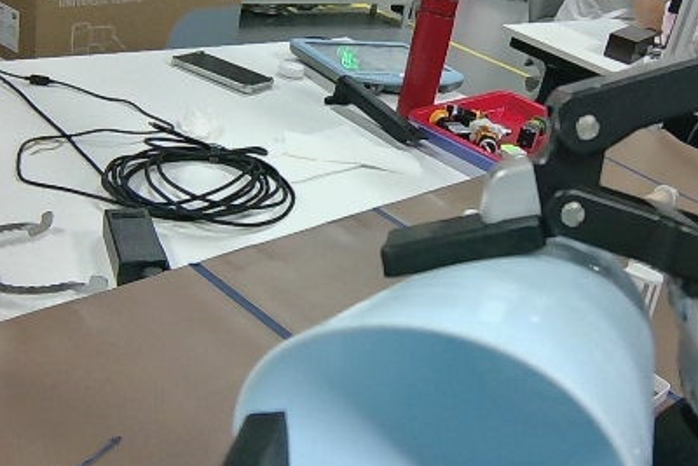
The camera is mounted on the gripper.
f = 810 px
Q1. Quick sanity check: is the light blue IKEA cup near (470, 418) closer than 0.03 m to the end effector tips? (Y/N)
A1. Y.

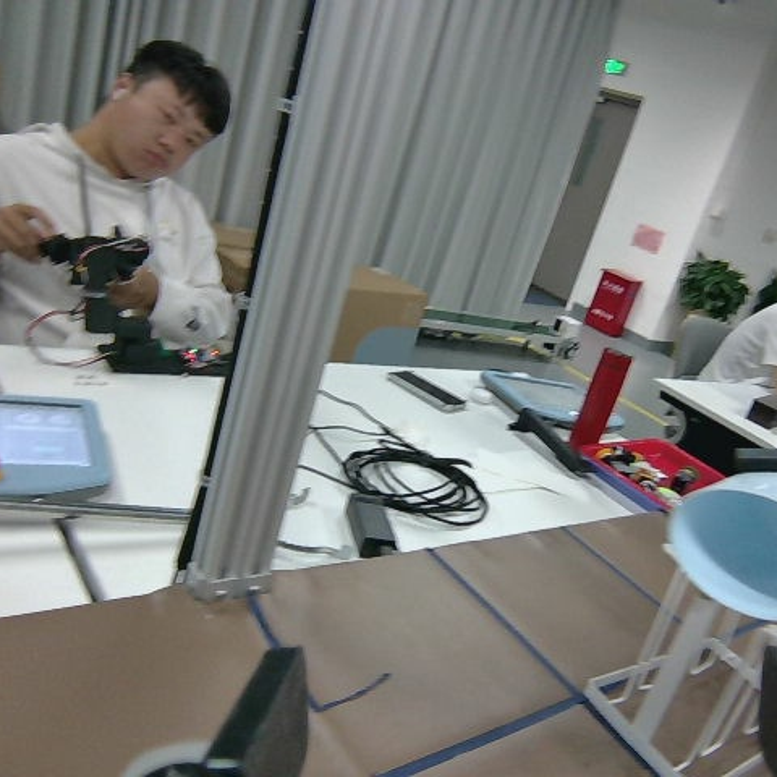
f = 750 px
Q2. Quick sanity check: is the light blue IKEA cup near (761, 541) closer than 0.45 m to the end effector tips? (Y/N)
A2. Y.

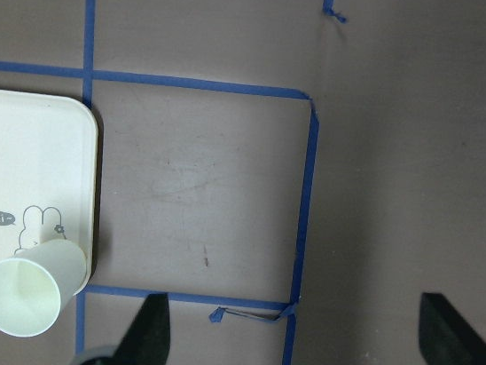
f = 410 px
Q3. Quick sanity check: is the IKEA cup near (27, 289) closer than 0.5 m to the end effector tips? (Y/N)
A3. Y.

